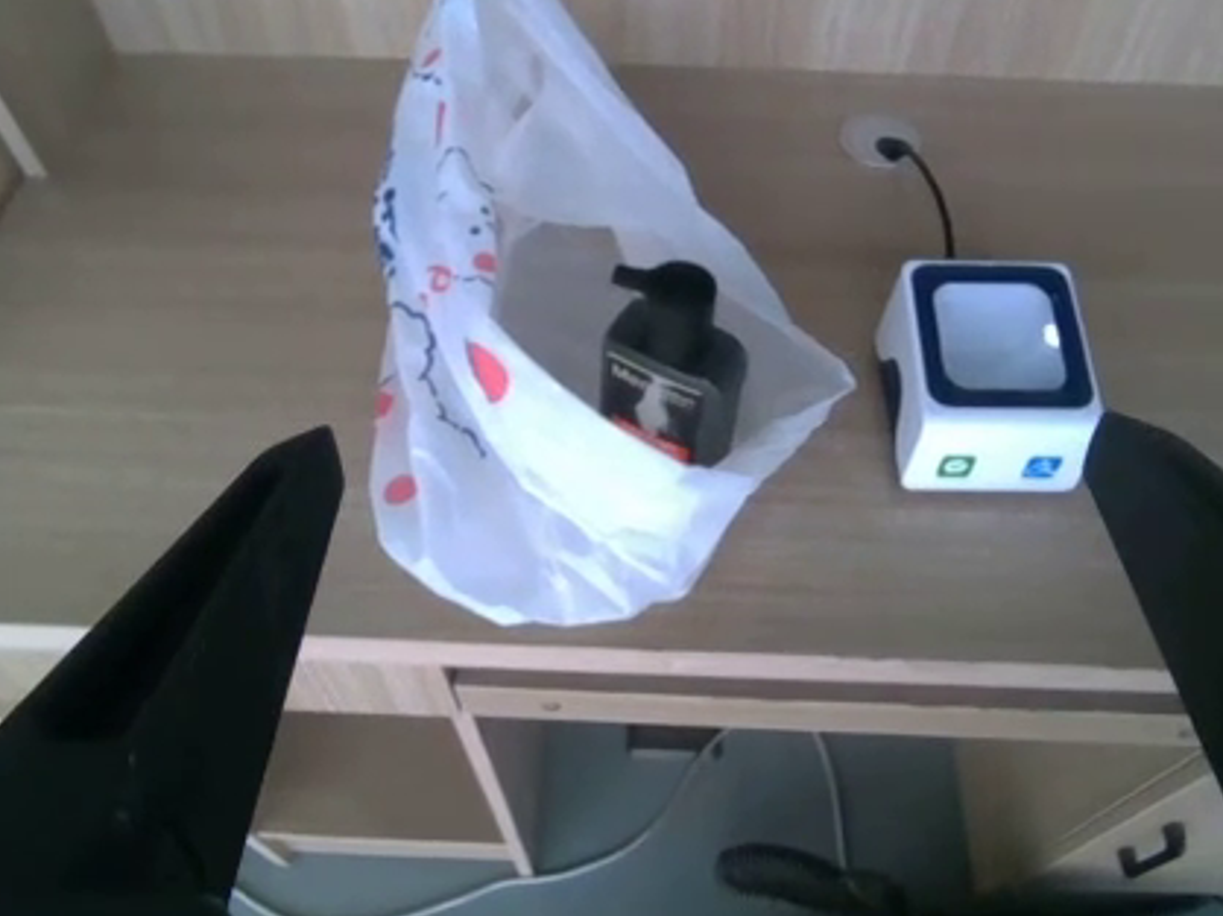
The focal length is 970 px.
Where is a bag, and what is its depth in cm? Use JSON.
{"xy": [539, 516], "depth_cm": 44.3}
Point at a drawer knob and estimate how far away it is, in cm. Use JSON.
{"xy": [1136, 867], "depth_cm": 83.0}
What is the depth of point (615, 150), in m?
0.569
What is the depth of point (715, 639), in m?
0.474
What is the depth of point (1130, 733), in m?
0.580
